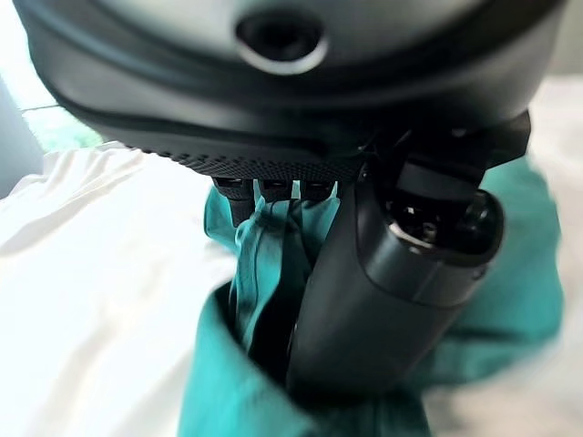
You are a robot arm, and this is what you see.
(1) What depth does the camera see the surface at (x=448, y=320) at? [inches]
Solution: 2.4
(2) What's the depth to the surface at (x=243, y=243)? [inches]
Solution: 5.1
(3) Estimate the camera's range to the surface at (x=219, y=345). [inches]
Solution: 3.6
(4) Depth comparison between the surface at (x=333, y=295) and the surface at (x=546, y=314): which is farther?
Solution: surface at (x=546, y=314)
